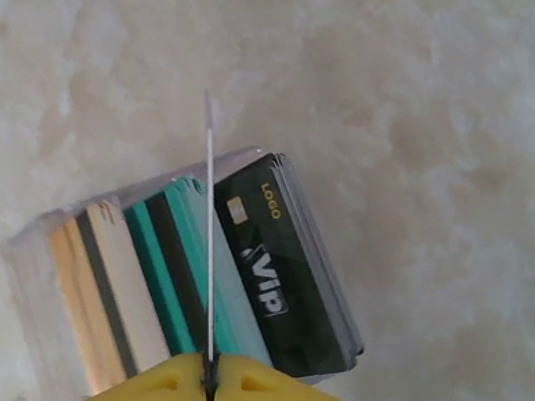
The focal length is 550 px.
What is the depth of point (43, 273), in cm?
25.6
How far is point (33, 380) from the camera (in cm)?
24.9
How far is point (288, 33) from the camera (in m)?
0.338
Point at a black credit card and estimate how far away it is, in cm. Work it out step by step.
Location: (296, 327)
Edge pixels: (240, 170), (314, 373)
Apparent span = √((314 − 240)² + (373 − 170)²) = 216 px
Physical span ≈ 8.8 cm
Distance = focal length × physical span ÷ apparent span = 550 × 8.8 ÷ 216 = 22.4 cm
